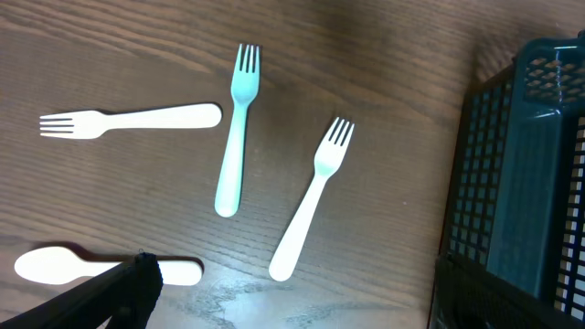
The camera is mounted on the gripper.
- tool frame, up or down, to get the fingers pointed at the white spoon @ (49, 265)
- In the gripper's own frame, the vertical direction toward the white spoon @ (49, 265) is down.
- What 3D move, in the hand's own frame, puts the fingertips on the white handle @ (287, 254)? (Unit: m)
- The gripper should go 0.007 meters to the left, 0.127 meters down and 0.144 meters forward.
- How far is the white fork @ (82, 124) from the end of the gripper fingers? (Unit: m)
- 0.276 meters in a straight line.
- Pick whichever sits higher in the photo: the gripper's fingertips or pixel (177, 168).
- Pixel (177, 168) is higher in the photo.
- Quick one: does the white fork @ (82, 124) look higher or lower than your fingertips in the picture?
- In the picture, the white fork @ (82, 124) appears higher than the fingertips.
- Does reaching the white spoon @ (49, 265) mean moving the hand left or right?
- Left!
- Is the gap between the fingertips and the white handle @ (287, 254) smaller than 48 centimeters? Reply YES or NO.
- YES
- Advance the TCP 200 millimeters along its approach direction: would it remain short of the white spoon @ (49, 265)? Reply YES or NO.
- NO
